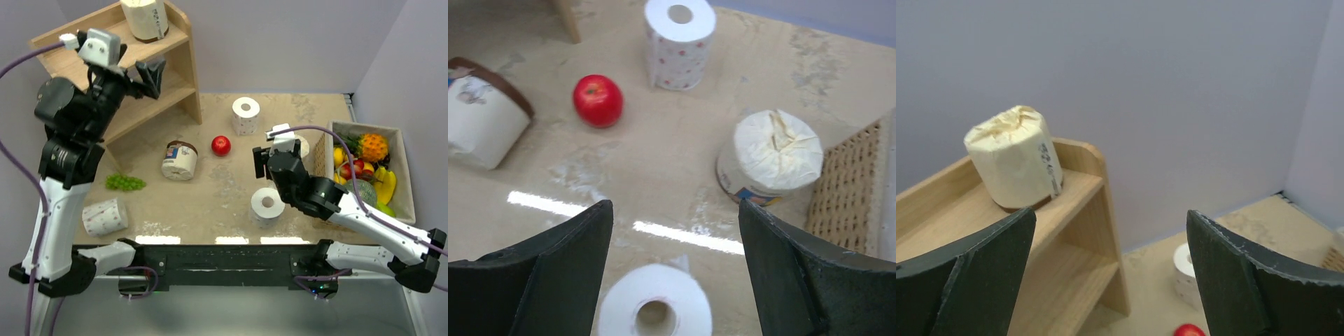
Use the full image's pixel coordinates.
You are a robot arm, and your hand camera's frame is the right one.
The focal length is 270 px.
If the hand keeps moving straight where it points, how far until the fingertips are level with the cream paper-wrapped cylindrical roll at <1015, 157>, in millimeters? Roughly is fine. Tell me briefly. -> Still 157 millimetres.
side-to-side offset of the cream paper-wrapped cylindrical roll at <1015, 157> from fingertips
(Unit: millimeters) Roughly is fine. Tell me briefly. -> About 125 millimetres to the left, I think.
